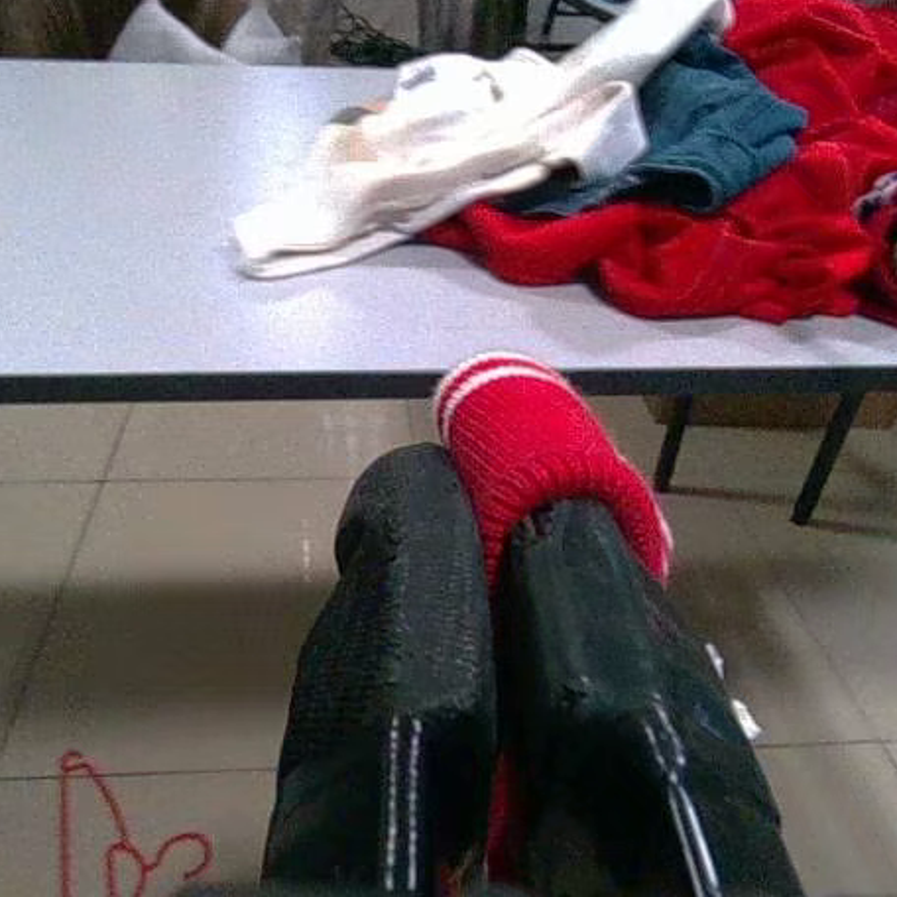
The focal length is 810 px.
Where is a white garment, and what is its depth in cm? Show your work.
Position in the image: (463, 120)
Edge pixels: (237, 219), (660, 64)
Size in the image = √((660 - 237)² + (219 - 64)²) = 451 px
True size ≈ 26.8 cm
Depth = focal length × true size / size in the image = 810 × 26.8 / 451 = 48.1 cm
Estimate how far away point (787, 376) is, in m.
0.357
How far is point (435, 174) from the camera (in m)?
0.434
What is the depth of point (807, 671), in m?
1.048
